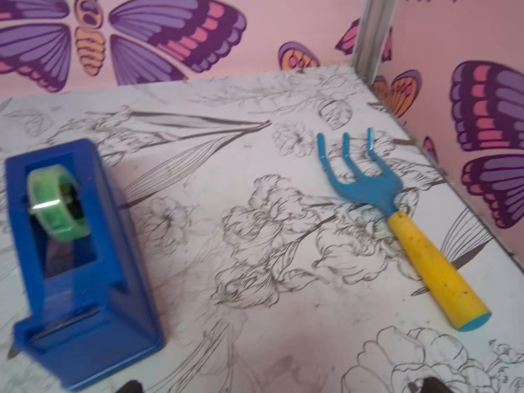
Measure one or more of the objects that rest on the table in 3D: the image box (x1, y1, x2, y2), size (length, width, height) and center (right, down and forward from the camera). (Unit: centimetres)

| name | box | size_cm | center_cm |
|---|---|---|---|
| blue tape dispenser | [5, 140, 165, 391] | [14.4, 6.0, 7.9] | [-11.9, 3.6, 19.5] |
| toy garden fork | [318, 128, 491, 331] | [19.5, 6.3, 2.4] | [12.3, 2.0, 24.5] |

